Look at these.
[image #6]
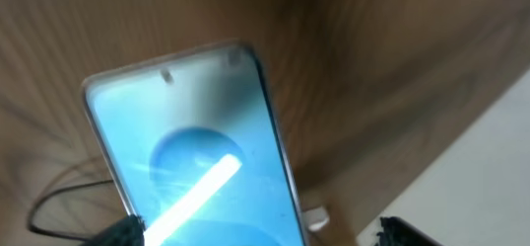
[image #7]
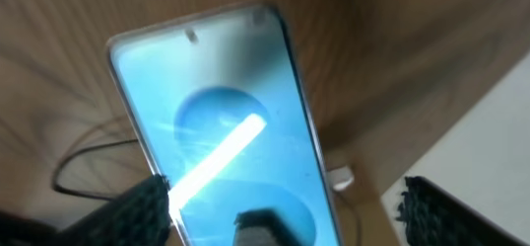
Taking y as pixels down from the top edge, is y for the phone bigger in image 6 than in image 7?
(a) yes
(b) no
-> (a)
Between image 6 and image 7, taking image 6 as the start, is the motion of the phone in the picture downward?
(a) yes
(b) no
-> (b)
